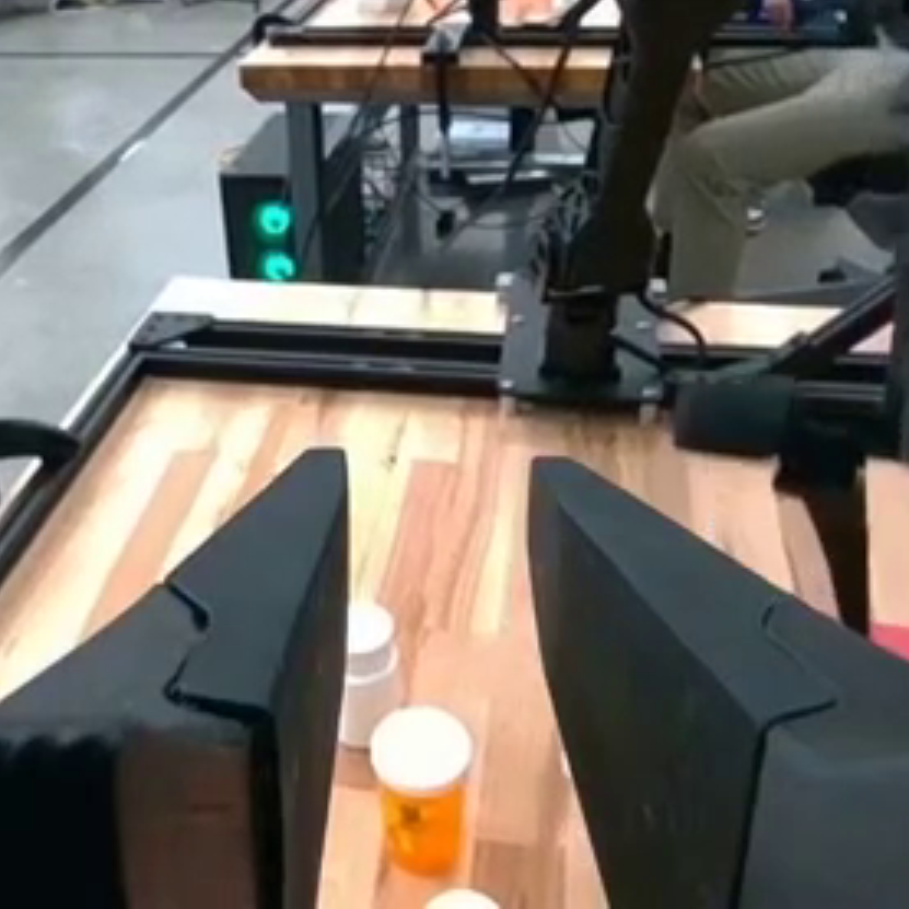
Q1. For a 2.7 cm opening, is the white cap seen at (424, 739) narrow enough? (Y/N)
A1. N

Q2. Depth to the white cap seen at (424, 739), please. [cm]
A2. 49 cm

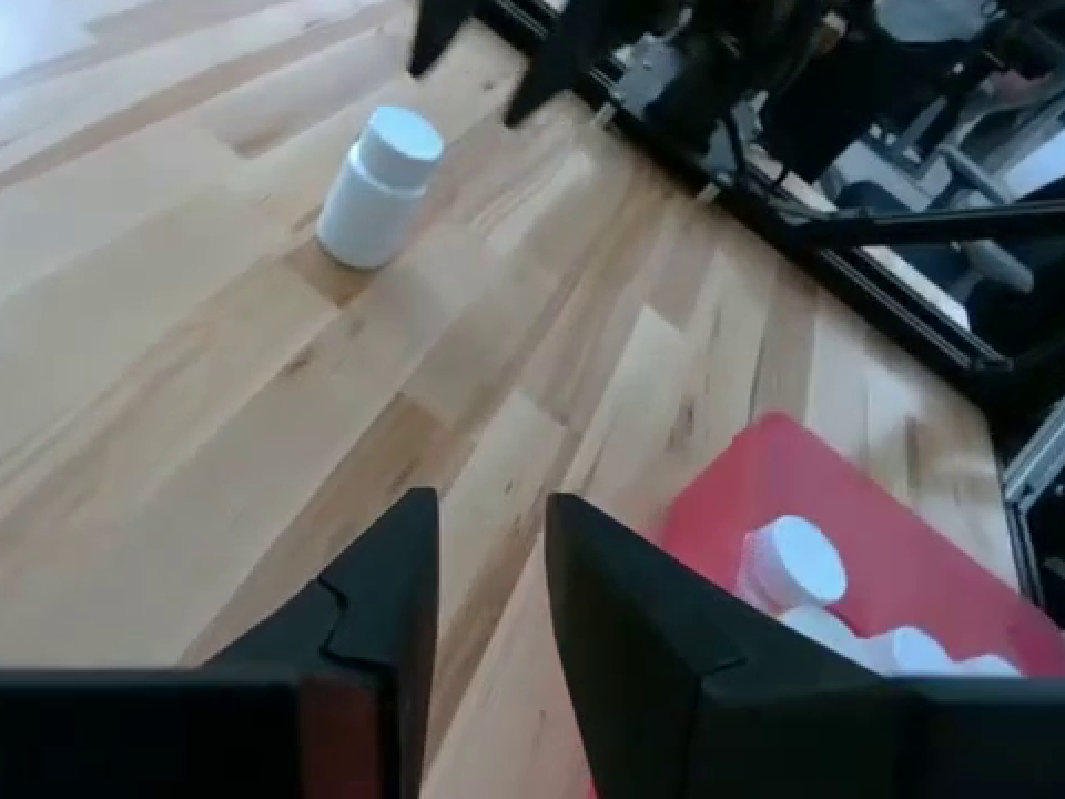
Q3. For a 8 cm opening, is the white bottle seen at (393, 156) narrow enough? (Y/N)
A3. Y

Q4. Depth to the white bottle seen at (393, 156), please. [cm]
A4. 31 cm

